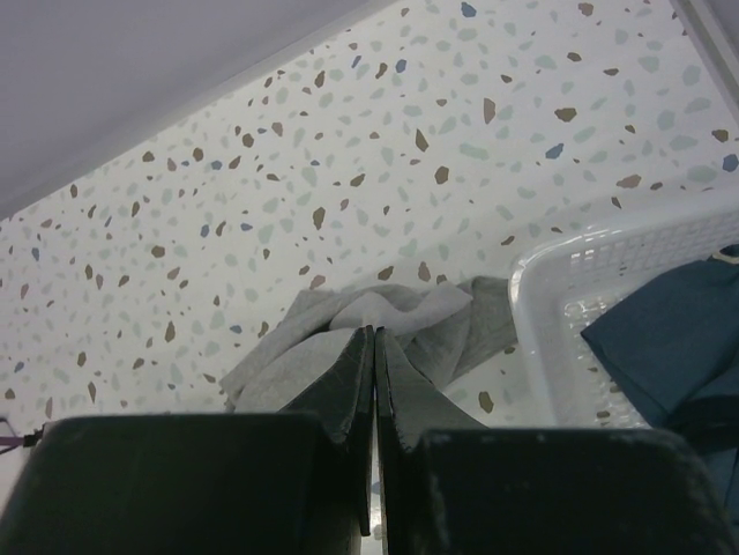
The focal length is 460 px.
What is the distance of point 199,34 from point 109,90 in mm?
133

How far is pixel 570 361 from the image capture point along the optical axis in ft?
1.34

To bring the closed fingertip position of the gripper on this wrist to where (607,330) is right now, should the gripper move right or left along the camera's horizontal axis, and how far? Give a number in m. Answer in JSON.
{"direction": "right", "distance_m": 0.198}

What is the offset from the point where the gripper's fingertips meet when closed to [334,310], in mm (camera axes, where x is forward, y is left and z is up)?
(302, 43, -8)

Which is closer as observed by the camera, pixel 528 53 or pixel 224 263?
pixel 528 53

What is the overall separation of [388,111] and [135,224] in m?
0.35

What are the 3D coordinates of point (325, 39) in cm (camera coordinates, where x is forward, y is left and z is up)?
(52.6, 6.3, 28.5)

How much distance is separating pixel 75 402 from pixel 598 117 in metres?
0.68

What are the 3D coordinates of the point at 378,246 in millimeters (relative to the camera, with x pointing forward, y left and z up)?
(477, 1, 39)

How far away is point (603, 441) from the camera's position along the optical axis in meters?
0.03

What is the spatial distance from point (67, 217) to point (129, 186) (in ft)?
0.36

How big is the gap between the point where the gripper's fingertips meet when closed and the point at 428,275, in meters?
0.31

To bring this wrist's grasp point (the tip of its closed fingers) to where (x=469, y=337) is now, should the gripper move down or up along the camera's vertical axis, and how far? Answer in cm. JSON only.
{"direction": "down", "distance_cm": 3.2}

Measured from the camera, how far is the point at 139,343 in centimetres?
55.1

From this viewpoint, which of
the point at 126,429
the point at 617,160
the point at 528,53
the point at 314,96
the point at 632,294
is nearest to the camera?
the point at 126,429

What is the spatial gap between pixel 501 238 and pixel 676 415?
0.21 meters

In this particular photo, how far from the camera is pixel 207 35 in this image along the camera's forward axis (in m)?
0.51

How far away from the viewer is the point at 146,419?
0.03 m

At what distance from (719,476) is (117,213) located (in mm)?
690

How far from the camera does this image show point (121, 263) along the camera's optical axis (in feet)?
1.88

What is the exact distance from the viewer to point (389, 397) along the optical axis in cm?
9.0

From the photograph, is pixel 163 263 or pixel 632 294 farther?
pixel 163 263

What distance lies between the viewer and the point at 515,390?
42.2 centimetres

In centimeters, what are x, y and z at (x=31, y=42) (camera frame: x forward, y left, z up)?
(44.7, 34.5, 24.1)

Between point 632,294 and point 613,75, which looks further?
point 613,75

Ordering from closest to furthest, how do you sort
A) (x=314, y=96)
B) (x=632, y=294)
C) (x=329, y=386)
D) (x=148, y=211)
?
(x=329, y=386)
(x=632, y=294)
(x=314, y=96)
(x=148, y=211)

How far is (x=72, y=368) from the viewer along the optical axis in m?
0.58
